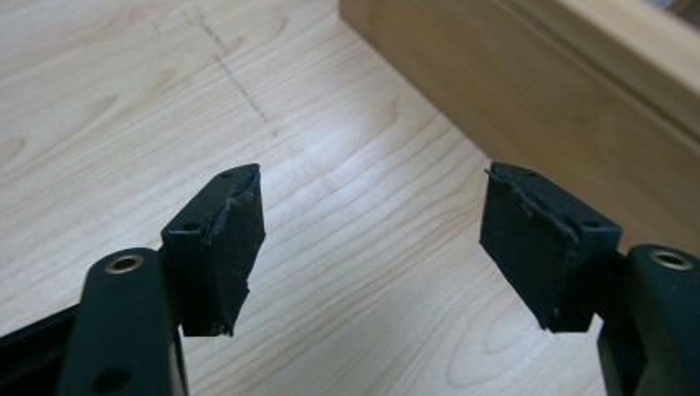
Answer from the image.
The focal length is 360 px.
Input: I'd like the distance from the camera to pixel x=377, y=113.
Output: 206 mm, roughly.
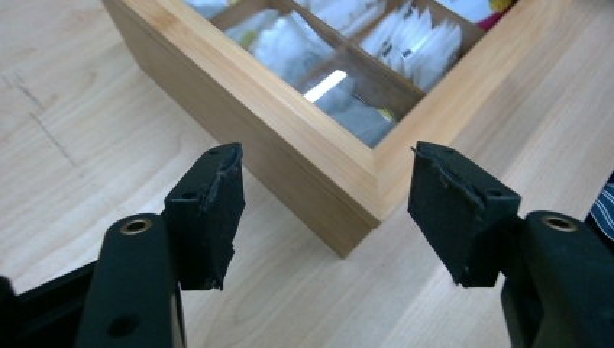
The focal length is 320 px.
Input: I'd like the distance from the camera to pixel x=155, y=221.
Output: 74 mm, roughly.
